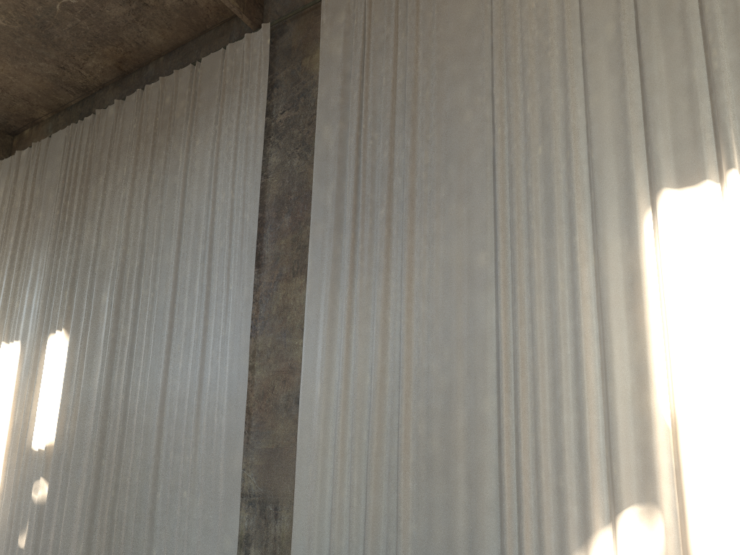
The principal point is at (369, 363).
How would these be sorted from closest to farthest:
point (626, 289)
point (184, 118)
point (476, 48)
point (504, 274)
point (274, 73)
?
point (626, 289)
point (504, 274)
point (476, 48)
point (274, 73)
point (184, 118)

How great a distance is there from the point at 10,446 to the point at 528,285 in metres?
9.43

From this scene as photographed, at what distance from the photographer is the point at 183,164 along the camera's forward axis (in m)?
9.95

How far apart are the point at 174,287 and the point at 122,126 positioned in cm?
384

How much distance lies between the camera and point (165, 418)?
9.04 metres

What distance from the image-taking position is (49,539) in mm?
9898

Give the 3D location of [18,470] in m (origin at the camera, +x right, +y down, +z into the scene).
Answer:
(-5.94, 1.80, 10.73)

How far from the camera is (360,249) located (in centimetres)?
770

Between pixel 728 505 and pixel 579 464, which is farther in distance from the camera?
pixel 579 464

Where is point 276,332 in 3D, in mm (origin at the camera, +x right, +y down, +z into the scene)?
(-1242, -406, 8430)

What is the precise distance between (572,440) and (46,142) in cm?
1194

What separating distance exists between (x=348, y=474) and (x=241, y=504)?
5.86 ft

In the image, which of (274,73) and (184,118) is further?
(184,118)

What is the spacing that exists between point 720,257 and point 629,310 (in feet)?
2.79

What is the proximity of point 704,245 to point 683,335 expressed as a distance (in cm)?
84

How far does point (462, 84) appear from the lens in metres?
7.43

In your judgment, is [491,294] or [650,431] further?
[491,294]

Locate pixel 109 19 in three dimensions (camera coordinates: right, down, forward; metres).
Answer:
(-4.33, -5.71, 10.55)

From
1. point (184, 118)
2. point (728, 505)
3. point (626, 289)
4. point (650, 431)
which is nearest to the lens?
point (728, 505)

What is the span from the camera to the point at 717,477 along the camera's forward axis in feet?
17.0

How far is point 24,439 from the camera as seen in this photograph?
10861 mm

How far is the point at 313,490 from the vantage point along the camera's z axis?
7315mm

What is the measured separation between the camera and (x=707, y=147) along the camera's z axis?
5.77 m
